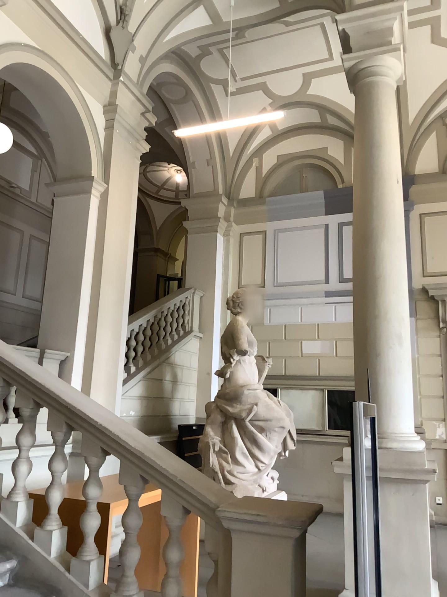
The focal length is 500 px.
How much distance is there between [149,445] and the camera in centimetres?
275

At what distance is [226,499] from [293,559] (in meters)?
0.42

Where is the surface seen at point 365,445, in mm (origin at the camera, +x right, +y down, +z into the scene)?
(802, 858, 2789)

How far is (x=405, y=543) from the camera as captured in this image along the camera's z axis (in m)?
4.22

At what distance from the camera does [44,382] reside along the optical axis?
3.08 metres

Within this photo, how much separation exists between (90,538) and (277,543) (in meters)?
1.27

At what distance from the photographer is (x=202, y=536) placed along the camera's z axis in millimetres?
2564

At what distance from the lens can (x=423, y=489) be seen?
171 inches

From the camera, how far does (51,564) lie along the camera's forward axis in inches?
115

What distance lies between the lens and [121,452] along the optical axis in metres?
2.78

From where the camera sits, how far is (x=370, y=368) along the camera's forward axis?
4840 millimetres

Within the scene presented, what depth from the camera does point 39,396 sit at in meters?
3.06

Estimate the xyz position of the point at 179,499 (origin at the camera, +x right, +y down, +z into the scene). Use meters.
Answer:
(-0.23, 1.08, 2.61)

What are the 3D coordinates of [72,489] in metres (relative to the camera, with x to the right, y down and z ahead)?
(-1.12, 1.47, 3.71)
